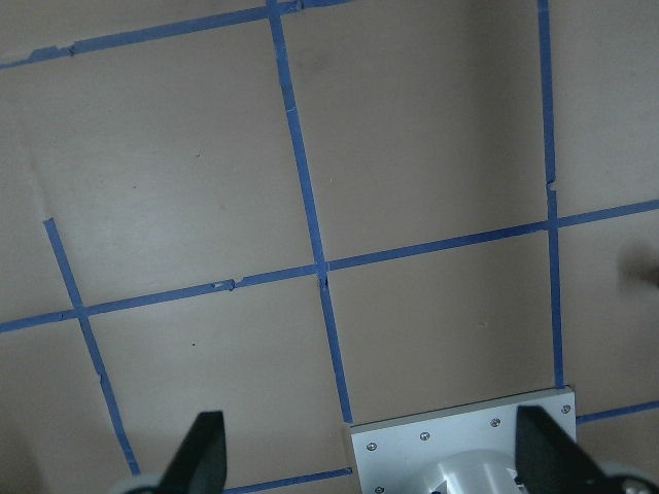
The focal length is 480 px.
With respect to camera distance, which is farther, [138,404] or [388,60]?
[138,404]

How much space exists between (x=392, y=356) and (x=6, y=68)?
1.504 ft

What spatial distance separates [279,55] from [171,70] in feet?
0.319

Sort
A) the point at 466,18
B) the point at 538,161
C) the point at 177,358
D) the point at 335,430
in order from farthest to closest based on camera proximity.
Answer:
1. the point at 335,430
2. the point at 177,358
3. the point at 538,161
4. the point at 466,18

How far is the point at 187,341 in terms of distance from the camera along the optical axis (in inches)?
19.71

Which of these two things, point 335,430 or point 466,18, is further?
point 335,430

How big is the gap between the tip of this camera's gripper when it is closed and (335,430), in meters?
0.410

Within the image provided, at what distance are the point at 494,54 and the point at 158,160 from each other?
32.5 cm

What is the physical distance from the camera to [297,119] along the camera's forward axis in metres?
0.444

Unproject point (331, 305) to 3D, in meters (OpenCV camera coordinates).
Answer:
(-0.001, 0.060, 0.498)

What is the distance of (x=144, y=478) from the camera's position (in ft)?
1.791

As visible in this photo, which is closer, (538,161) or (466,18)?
(466,18)

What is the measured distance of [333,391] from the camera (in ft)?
1.730

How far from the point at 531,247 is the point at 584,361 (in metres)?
0.155

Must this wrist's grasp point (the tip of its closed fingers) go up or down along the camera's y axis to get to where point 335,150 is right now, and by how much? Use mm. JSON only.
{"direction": "up", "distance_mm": 149}

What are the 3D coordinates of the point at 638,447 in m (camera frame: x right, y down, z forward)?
(0.369, 0.241, 0.571)

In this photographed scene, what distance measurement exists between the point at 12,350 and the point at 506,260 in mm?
518

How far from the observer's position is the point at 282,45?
425mm

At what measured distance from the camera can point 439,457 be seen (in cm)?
55.1

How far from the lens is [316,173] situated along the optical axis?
45.9cm

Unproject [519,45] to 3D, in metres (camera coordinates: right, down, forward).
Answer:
(0.171, -0.184, 0.436)

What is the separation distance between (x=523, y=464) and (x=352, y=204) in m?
0.348

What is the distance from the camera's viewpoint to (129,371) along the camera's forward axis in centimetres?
50.7

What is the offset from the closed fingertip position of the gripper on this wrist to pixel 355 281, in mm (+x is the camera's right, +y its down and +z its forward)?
(13, -22, 332)

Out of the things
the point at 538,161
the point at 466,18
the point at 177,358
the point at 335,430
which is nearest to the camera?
the point at 466,18

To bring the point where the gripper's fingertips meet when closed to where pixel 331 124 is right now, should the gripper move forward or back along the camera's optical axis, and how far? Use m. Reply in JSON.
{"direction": "forward", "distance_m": 0.286}

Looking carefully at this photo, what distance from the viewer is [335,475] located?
0.559m
